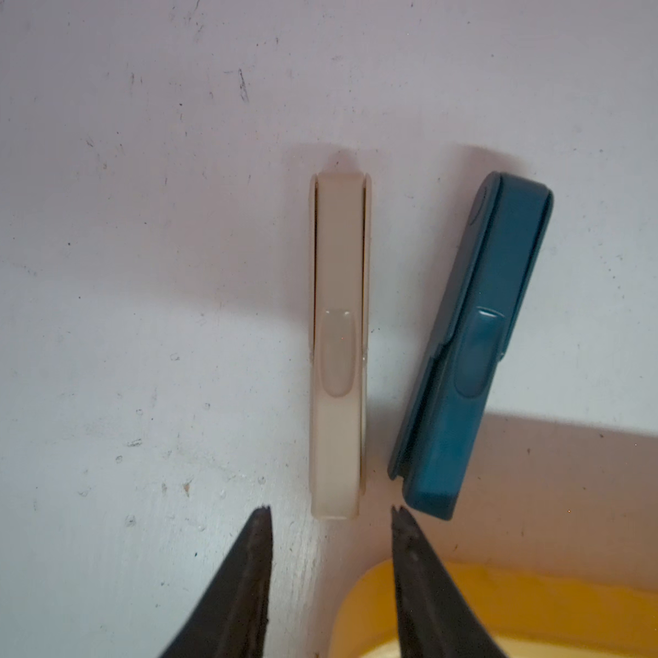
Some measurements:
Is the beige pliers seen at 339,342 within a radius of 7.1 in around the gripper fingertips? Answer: yep
